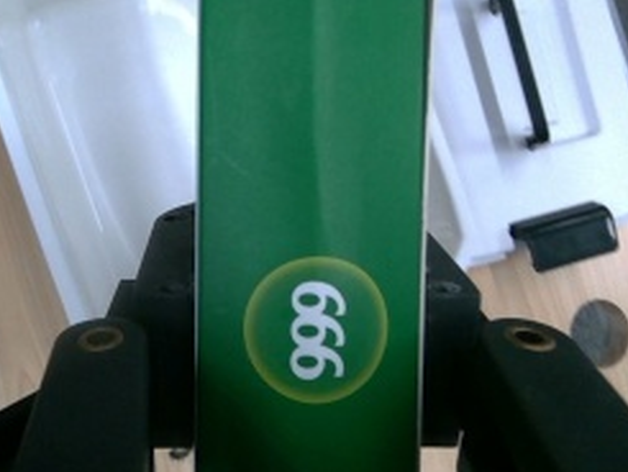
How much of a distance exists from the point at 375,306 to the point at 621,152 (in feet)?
1.328

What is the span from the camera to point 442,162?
261mm

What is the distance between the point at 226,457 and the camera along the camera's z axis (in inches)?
2.83

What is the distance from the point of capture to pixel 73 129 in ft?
1.075

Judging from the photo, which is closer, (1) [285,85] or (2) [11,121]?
(1) [285,85]

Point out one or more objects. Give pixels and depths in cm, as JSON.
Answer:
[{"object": "white bin", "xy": [67, 55], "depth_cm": 32.8}]

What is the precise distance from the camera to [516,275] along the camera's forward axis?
415 millimetres

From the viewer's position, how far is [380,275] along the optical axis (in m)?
0.072

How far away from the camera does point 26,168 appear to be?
0.208 m

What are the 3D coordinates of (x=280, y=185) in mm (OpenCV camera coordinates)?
(-4, -6, 69)

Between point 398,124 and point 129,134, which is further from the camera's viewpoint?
point 129,134

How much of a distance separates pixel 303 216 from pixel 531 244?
0.338 m

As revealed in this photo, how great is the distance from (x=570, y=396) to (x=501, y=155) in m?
0.336

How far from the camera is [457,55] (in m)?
0.378

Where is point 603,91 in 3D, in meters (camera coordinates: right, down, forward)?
(0.199, -0.101, 0.414)

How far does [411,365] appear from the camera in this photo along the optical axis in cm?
7.3

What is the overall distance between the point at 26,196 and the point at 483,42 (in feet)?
1.007
